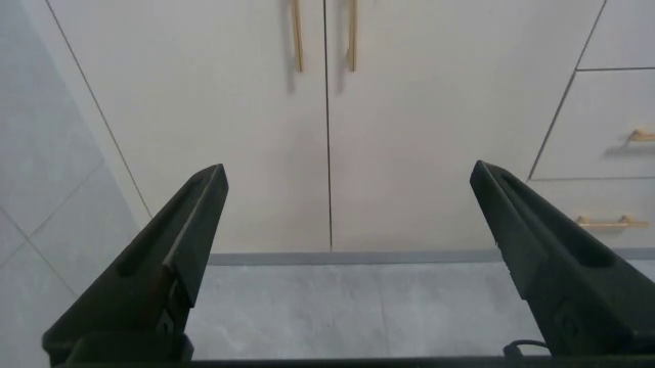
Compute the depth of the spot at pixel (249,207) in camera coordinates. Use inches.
28.9 in
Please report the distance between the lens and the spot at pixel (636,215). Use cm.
73.5 cm
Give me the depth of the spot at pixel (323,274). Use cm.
90.1 cm
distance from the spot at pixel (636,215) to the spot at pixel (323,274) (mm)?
734 mm
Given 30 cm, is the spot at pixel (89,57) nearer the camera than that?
no
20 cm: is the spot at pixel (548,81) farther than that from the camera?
yes
